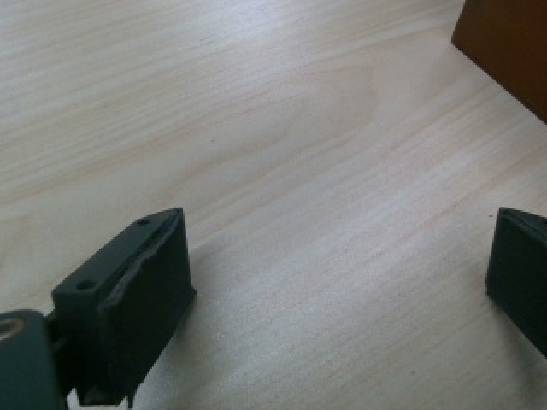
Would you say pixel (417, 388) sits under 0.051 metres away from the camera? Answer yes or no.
No
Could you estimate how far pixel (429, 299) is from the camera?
0.098 metres
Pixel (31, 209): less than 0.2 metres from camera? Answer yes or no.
Yes
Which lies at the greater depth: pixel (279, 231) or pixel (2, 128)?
Pixel (2, 128)
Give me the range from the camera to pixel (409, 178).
0.116 metres
